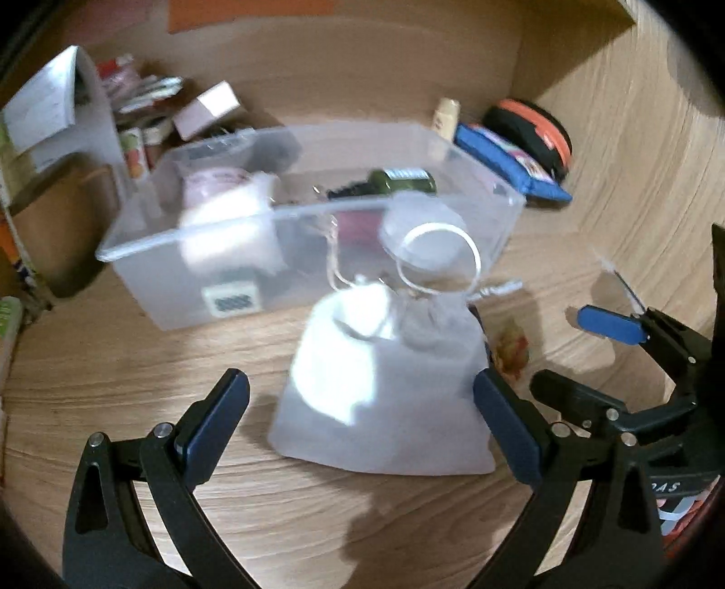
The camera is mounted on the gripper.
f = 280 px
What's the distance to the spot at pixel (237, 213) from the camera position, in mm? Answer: That's 143 millimetres.
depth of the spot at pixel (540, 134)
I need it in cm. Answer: That's 27.1 centimetres.
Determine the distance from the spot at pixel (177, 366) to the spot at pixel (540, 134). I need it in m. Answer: They're about 0.454 metres apart.
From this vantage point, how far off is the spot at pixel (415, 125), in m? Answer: It's 0.251 metres away.
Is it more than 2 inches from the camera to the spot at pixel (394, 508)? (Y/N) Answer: Y
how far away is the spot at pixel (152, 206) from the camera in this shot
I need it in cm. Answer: Depth: 15.4 centimetres.
